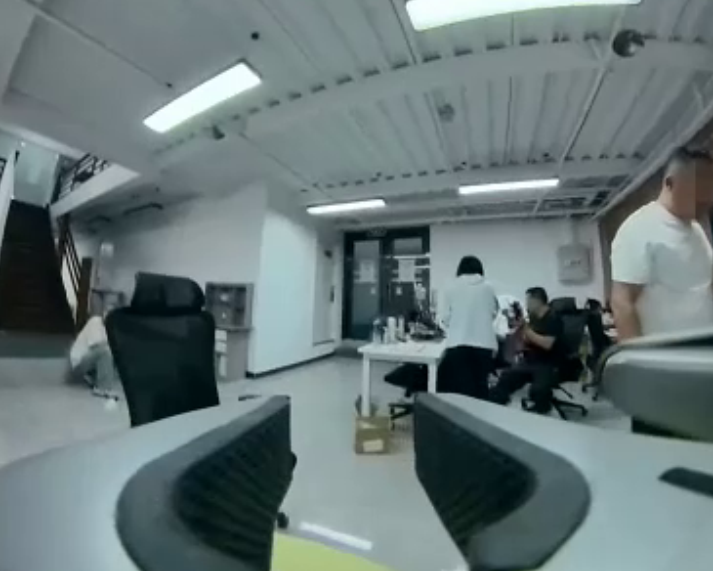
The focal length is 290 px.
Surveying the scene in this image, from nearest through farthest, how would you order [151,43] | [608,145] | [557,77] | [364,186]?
[151,43] < [557,77] < [608,145] < [364,186]

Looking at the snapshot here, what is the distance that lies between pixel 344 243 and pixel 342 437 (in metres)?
3.56

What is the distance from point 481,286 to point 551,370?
1.14 m

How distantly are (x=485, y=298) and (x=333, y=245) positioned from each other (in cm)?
357.2

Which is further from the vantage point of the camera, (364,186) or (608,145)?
(364,186)

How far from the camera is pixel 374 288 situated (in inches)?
195.62

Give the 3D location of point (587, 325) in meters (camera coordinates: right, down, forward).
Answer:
(2.487, 0.485, 2.730)

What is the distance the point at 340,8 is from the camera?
1329mm

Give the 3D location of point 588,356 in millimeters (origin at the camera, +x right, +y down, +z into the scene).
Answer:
(2645, 874, 2856)

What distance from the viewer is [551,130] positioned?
2.42 metres

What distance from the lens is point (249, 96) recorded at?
2.15 m

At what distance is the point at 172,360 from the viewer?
1.07 metres

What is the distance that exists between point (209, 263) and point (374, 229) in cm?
272.1

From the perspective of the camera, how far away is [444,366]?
2122 mm

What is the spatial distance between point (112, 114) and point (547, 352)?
15.704 ft

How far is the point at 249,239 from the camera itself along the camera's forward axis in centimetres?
379.7

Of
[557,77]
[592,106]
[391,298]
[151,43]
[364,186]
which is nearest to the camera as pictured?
[151,43]

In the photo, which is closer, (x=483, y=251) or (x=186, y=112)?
(x=186, y=112)

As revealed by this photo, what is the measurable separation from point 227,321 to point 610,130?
5.06 meters

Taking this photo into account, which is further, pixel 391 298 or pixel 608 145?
pixel 391 298

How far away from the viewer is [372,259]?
16.431 feet

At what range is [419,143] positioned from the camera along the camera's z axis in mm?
2946

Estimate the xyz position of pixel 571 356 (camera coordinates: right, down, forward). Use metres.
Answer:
(1.955, 0.692, 2.344)
